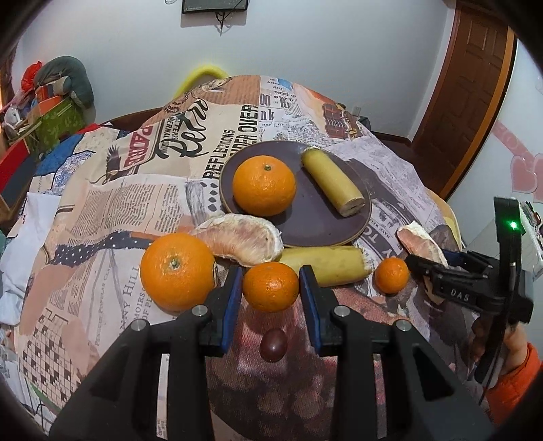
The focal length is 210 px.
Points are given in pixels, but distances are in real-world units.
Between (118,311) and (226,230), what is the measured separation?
0.12m

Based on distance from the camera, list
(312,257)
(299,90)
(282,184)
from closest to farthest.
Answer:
(312,257) → (282,184) → (299,90)

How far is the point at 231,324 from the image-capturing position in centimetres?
7.8

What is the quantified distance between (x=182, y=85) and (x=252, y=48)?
53.1 cm

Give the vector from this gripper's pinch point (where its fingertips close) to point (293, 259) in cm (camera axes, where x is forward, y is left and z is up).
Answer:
(3.6, -1.8, 0.2)

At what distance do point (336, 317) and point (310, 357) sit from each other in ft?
0.30

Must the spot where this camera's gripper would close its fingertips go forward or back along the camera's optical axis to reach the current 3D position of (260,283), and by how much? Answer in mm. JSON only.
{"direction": "back", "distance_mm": 18}

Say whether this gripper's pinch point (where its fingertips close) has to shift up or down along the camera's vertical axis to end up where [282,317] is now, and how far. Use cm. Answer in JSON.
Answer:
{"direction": "down", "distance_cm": 4.6}

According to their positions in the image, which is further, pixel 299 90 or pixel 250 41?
pixel 250 41

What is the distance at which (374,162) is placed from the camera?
346 mm

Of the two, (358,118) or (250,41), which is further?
(358,118)

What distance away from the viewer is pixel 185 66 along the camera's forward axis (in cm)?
101.0

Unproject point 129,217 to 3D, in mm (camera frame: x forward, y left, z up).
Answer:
(196, 160, 2)

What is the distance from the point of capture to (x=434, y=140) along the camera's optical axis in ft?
5.13

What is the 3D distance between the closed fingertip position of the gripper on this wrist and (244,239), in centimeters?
4.7

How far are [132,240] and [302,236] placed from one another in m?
0.18

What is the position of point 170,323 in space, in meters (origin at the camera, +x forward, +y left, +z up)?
(0.068, 0.040, -0.041)

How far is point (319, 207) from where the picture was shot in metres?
0.25

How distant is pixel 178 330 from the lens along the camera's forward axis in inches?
2.47

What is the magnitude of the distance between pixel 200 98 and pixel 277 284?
1.718ft

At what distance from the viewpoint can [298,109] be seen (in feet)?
1.66

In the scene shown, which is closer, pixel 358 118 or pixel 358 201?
pixel 358 201

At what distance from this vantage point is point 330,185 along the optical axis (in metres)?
0.24

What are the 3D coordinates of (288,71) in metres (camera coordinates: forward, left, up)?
(1.220, -0.117, 1.056)

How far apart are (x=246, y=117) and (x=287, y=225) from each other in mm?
339

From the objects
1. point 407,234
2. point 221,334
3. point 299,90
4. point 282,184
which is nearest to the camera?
point 221,334

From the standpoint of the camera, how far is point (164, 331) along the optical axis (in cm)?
6.3
